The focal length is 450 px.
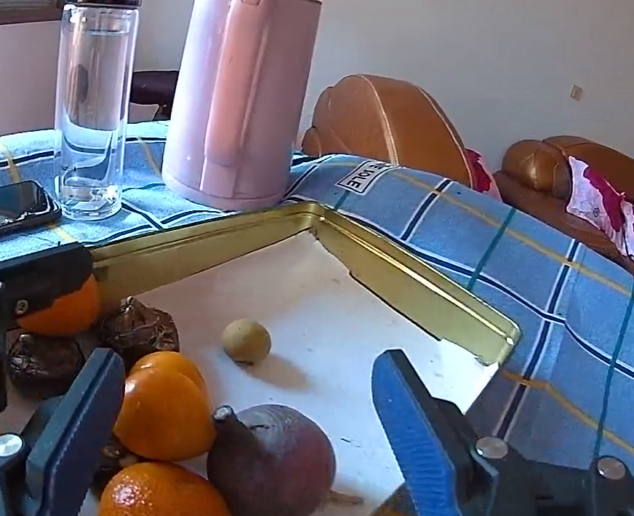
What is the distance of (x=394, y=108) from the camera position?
133.0 centimetres

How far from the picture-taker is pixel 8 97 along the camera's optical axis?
1.310m

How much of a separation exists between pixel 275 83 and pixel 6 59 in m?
1.492

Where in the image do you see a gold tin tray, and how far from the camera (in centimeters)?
(212, 241), 29.7 centimeters

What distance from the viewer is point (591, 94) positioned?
2393 millimetres

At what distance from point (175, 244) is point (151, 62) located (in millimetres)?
2396

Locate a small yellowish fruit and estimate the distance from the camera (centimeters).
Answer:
(246, 340), 23.8 centimeters

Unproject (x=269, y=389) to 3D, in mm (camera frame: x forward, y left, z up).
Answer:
(235, 24, -72)

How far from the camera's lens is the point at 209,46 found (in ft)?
1.192

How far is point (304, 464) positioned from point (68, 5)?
0.350 meters

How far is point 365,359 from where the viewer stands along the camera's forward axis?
0.279m

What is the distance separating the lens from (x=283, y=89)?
39.4 centimetres

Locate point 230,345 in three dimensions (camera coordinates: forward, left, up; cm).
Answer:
(23.9, 4.6, -4.8)

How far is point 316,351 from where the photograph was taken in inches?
10.78

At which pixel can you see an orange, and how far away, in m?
[165,408], 0.145 m

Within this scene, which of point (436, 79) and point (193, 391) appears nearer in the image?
point (193, 391)

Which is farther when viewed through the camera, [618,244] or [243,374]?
[618,244]

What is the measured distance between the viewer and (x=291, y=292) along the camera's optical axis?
12.46 inches

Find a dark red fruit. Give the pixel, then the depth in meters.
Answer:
(270, 463), 0.146 meters

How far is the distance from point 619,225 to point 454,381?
237.4cm

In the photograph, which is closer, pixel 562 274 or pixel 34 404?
pixel 34 404
